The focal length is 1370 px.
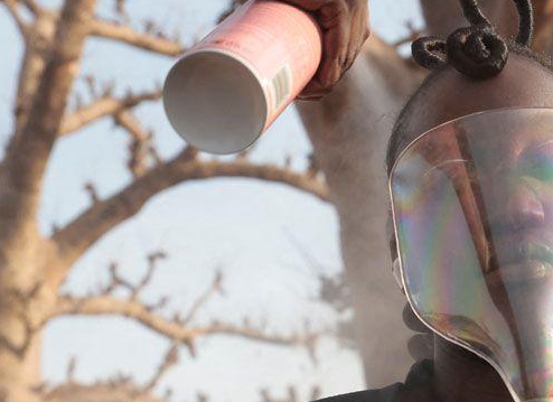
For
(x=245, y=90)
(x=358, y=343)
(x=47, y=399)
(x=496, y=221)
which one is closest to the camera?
(x=496, y=221)

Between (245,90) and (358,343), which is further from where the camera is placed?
(358,343)

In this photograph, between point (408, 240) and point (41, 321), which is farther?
point (41, 321)

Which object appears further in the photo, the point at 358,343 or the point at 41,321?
the point at 41,321

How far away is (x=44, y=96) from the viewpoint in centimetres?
1422

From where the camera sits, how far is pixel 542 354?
1.24m

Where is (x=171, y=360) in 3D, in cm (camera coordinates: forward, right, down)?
(1500, -113, 172)

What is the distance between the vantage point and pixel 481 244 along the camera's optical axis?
1288 millimetres

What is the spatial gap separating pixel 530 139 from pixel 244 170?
13288 millimetres

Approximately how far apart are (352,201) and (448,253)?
463 cm

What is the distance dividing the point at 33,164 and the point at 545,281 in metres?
13.4

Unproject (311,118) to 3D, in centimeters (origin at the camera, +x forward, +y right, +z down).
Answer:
(621, 16, -38)

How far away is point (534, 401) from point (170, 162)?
532 inches

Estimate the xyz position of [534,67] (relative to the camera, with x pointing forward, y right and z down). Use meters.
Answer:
(1.52, 0.29, -0.15)

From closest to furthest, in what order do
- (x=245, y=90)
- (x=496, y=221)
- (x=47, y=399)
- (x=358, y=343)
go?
1. (x=496, y=221)
2. (x=245, y=90)
3. (x=358, y=343)
4. (x=47, y=399)

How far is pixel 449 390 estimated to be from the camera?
1.59m

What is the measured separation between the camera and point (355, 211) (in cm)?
588

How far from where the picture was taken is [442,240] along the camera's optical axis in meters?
1.33

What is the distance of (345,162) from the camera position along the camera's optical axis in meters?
6.12

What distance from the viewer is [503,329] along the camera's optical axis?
1267 millimetres

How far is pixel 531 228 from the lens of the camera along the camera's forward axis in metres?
1.27

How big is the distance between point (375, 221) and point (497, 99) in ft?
13.8

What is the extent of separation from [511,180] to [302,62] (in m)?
0.39
